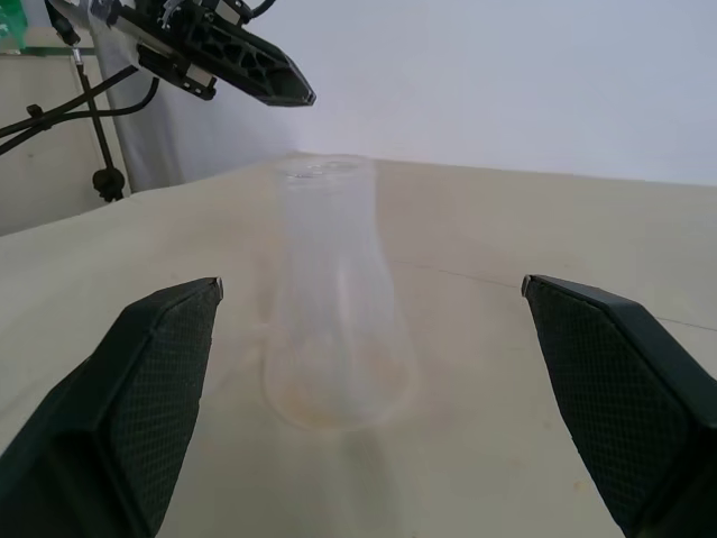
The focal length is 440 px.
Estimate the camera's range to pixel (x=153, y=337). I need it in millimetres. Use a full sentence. The camera sees pixel (x=153, y=337) at a depth of 67 mm.
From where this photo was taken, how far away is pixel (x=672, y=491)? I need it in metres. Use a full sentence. The range from the camera to pixel (x=672, y=491) is 0.060 m.
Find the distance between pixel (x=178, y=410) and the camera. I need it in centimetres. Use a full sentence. The z-distance from the camera to pixel (x=178, y=410) is 7.5 cm.
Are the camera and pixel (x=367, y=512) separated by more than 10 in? nope
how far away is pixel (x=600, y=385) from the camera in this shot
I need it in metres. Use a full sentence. Along the camera's viewing axis, pixel (x=600, y=385) is 0.073 m out.
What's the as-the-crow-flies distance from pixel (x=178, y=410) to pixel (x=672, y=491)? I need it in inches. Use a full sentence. Pixel (x=178, y=410) and pixel (x=672, y=491) sit about 3.0 in from each other.
